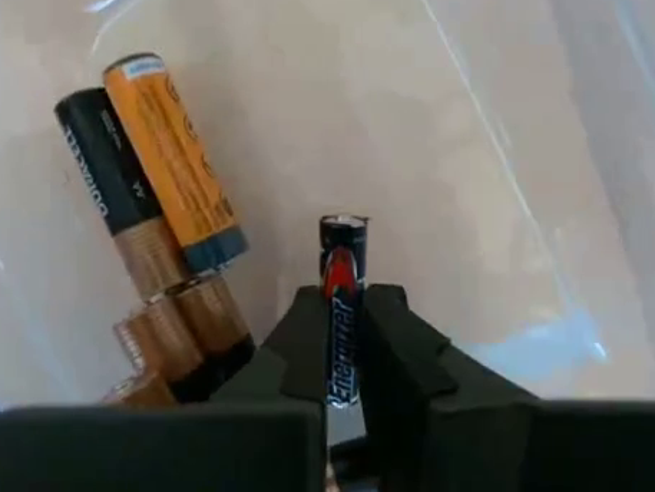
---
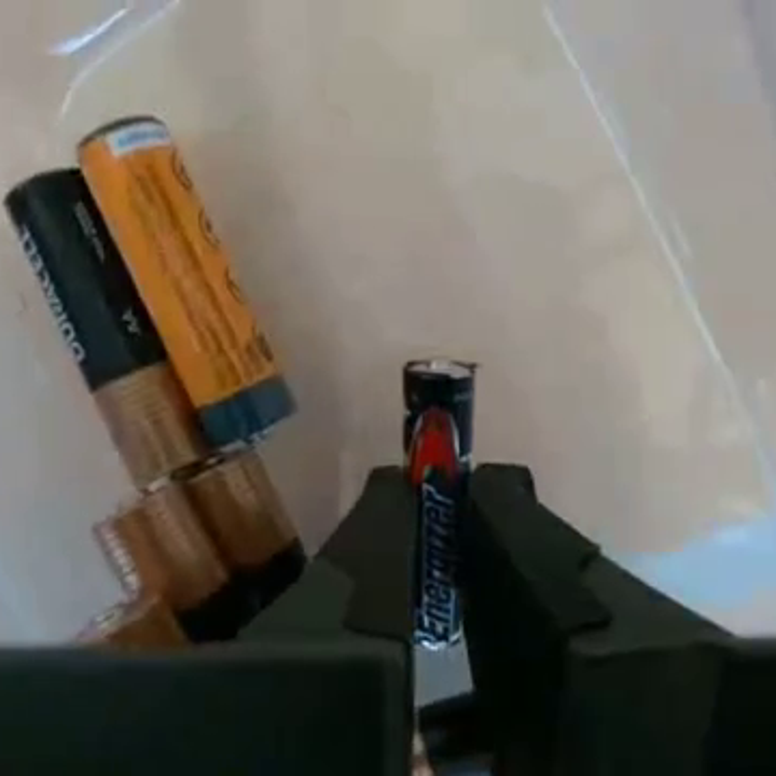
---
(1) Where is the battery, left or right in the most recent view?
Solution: left
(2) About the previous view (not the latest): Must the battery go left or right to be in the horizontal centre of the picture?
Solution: right
